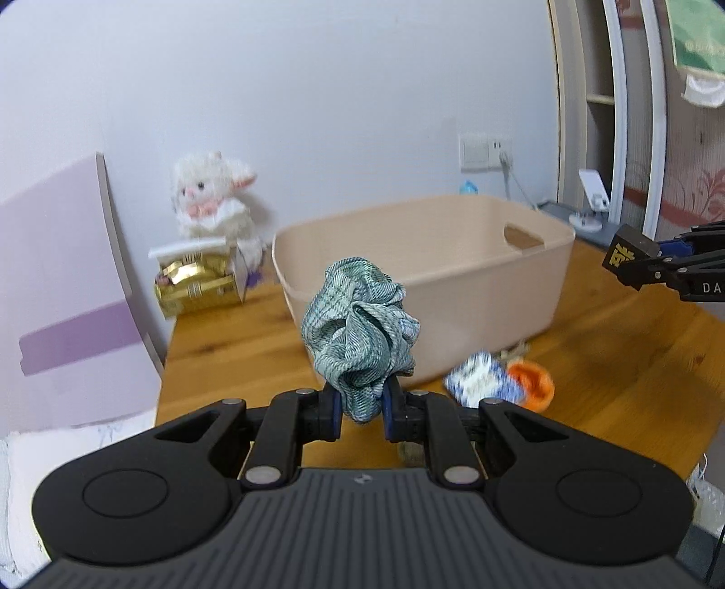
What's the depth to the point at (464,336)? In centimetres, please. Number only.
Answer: 28.9
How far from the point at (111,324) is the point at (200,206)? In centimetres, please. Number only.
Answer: 30.3
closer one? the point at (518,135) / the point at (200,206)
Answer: point at (200,206)
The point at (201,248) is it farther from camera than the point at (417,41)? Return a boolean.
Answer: false
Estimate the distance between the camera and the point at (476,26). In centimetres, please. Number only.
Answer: 61.3
